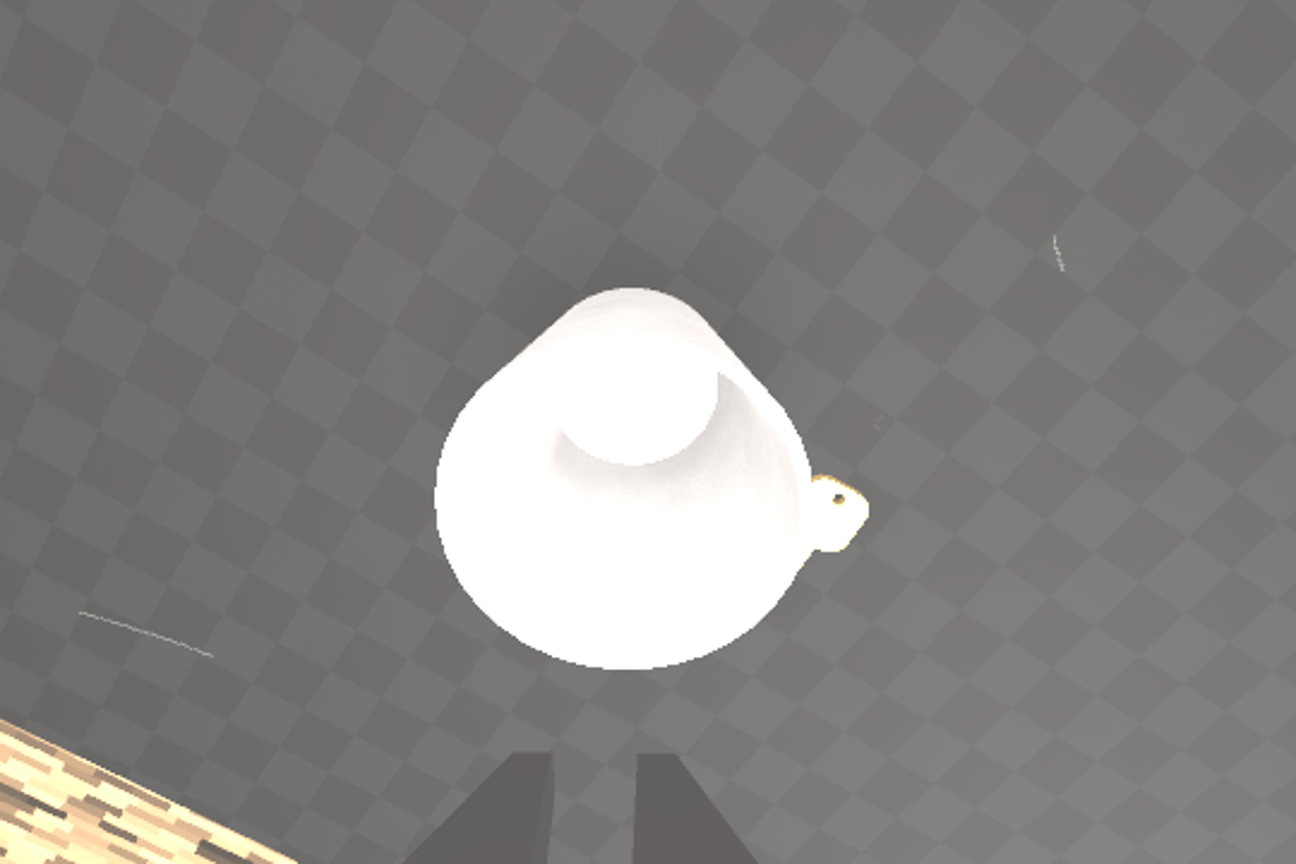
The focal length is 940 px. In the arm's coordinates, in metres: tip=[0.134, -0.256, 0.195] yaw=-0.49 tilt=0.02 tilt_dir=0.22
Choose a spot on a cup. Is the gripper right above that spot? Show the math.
Cup: at (625, 488)
Going straight down, the gripper lands at: (627, 378)
Error right in the picture ≈ 0.000 m
Error up in the picture ≈ -0.030 m
Picture right, in the arm's axes = (cos(yaw), sin(yaw)) = (cos(-0.49), sin(-0.49)) = (0.882, -0.471)
Picture up, in the arm's axes = (-sin(yaw), cos(yaw)) = (0.471, 0.882)
Move = error right * picture right + error up * picture up = 0.000 * (0.882, -0.471) + (-0.030) * (0.471, 0.882) = (-0.014, -0.026) m
Goal = tip + move = (0.134, -0.256) + (-0.014, -0.026) = (0.120, -0.282) m
Length of the move = sqrt((-0.014)^2 + (-0.026)^2) = 0.030 m
Lined up (within 0.02 m)? 0.030 >= 0.02, so no
